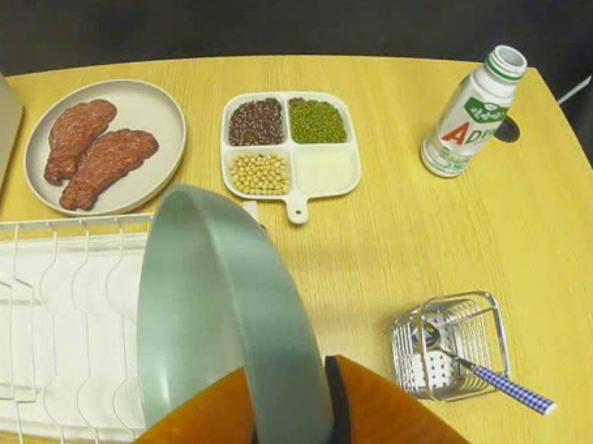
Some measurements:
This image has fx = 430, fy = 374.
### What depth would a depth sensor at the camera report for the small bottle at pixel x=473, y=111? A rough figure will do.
Its depth is about 40 cm.

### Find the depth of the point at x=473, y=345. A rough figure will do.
The camera is 40 cm from the point at x=473, y=345.

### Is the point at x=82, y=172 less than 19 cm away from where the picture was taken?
No

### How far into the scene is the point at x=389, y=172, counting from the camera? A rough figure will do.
Maybe 51 cm.

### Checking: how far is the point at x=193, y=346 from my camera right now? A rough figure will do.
Estimated at 24 cm.

